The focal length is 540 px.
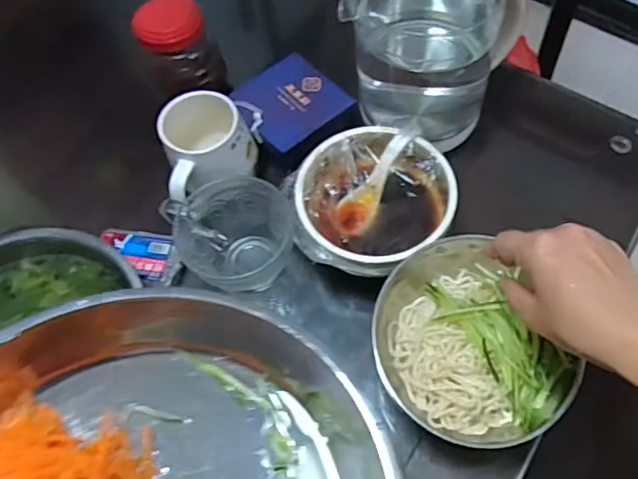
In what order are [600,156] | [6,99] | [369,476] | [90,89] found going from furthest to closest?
[90,89], [6,99], [600,156], [369,476]

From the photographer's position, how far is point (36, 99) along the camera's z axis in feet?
3.673

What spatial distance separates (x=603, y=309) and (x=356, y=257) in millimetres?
231

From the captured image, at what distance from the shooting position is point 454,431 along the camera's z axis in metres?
0.445

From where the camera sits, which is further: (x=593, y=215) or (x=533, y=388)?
(x=593, y=215)

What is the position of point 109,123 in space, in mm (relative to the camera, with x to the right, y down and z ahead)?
(-458, -257, 1265)

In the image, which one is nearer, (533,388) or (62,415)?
(62,415)

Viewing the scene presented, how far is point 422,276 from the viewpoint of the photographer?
524 mm

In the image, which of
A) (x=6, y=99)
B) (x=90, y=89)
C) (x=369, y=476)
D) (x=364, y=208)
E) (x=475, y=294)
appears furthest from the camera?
(x=90, y=89)

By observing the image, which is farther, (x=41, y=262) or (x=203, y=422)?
(x=41, y=262)

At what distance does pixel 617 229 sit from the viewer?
618 mm

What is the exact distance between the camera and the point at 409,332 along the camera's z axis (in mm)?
494

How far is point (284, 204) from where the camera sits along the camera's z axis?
0.535m

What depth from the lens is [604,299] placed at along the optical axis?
31.2 cm

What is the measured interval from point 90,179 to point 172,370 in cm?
99.9

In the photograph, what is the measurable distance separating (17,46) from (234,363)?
927mm

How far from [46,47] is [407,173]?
0.879 meters

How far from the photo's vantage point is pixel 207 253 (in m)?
0.562

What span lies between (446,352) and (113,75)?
3.425 feet

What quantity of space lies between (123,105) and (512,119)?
917mm

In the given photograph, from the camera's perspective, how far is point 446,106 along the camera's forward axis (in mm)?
616

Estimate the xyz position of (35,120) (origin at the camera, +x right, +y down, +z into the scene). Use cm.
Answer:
(-54.7, -23.3, 113.6)

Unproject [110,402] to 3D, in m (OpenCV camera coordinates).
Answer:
(-0.130, 0.103, 0.366)
